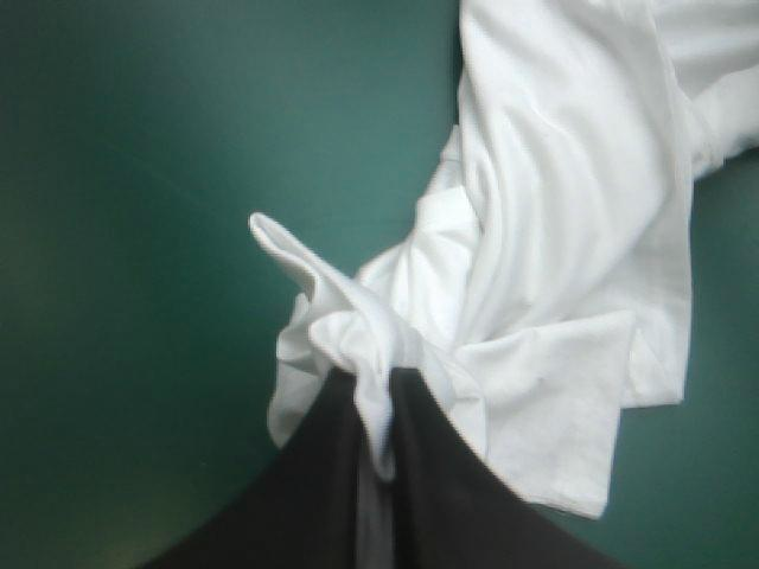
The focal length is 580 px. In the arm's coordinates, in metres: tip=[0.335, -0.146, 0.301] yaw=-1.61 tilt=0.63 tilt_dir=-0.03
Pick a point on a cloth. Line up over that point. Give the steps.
Cloth: at (534, 295)
Spot straight below the gripper: (384, 413)
Gap right in the picture: about 0.076 m
Gap up in the picture: about 0.054 m
Picture right, in the arm's axes = (cos(yaw), sin(yaw)) = (cos(-1.61), sin(-1.61)) = (-0.039, -0.999)
Picture up, in the arm's axes = (-sin(yaw), cos(yaw)) = (0.999, -0.039)
Move = gap right * picture right + gap up * picture up = 0.076 * (-0.039, -0.999) + 0.054 * (0.999, -0.039) = (0.051, -0.078) m
Target = tip + move = (0.335, -0.146) + (0.051, -0.078) = (0.386, -0.224) m
Distance to move = sqrt(0.051^2 + (-0.078)^2) = 0.093 m
Lined up already (within 0.02 m)? 0.093 >= 0.02, so no
